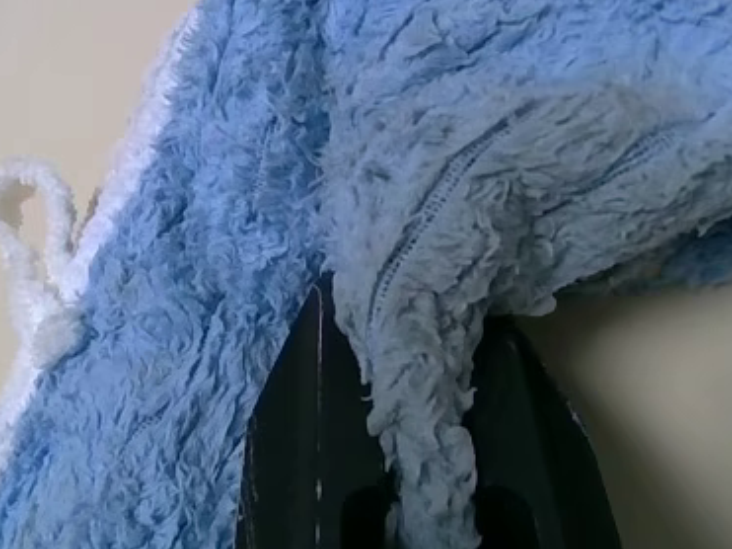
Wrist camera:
The camera is separated from the rag at x=504, y=174 by 9.6 cm.
The real-world distance between the rag at x=504, y=174 and the spot at x=411, y=174 is approximately 1.1 cm.
Out of the spot at x=614, y=289 and the spot at x=411, y=174, closest to the camera is the spot at x=411, y=174.
The real-world distance between the spot at x=77, y=336 and the spot at x=614, y=289 is approximately 8.4 cm.
The distance separating the spot at x=298, y=222 and the spot at x=115, y=488 is roughly 4.5 cm.
The distance from the camera to the spot at x=294, y=135 is 11.3 cm.
Measured in 3D, the distance from the spot at x=294, y=135 to the spot at x=675, y=156 is 5.2 cm.
Between the spot at x=675, y=156 and the spot at x=77, y=336, the nearer to the camera turns out to be the spot at x=675, y=156.
